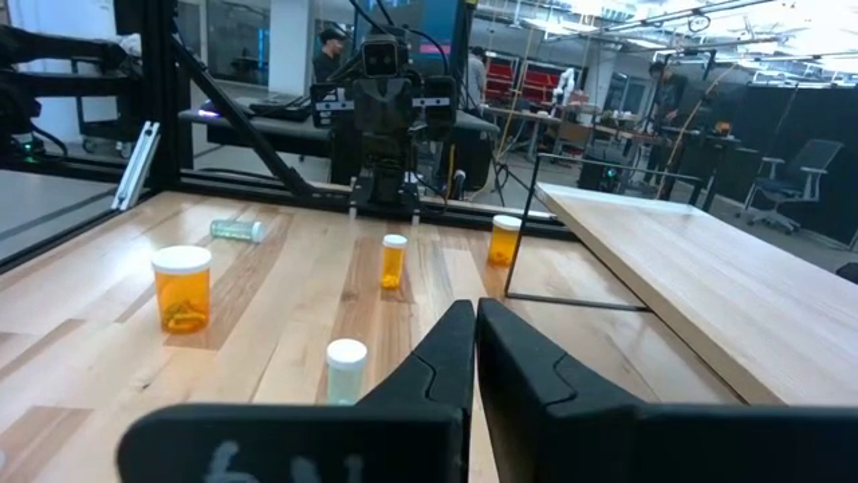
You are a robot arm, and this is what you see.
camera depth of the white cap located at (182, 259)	14.2 in
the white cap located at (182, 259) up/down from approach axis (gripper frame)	down 3.3 in
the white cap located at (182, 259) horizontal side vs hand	left
